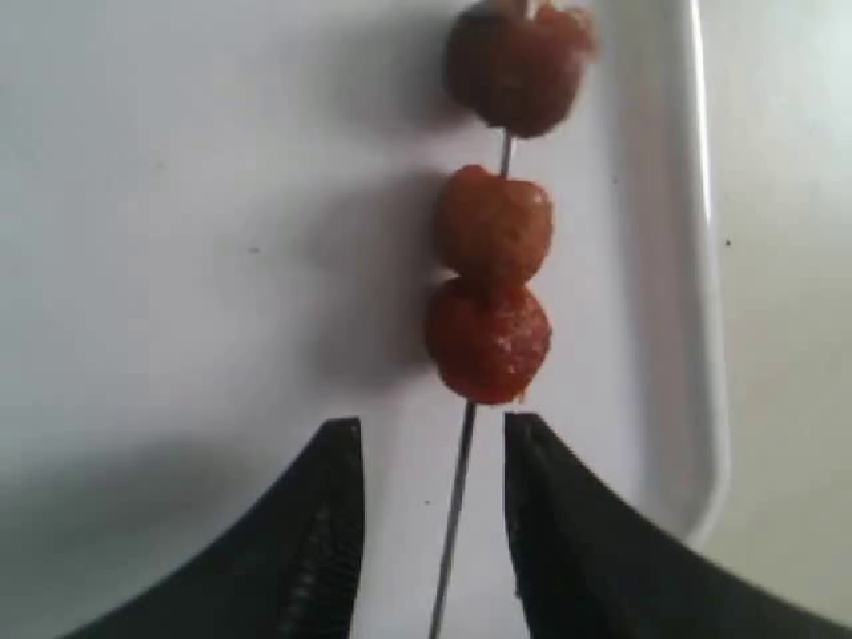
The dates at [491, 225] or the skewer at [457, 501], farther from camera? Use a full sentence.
Of the two, the dates at [491, 225] and the skewer at [457, 501], the farther is the skewer.
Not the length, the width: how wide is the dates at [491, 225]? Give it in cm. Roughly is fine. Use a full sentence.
To fit around the dates at [491, 225], the fingers should spread 2 cm.
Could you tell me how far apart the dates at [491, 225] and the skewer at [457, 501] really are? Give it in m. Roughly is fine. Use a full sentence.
The distance of the dates at [491, 225] from the skewer at [457, 501] is about 0.07 m.
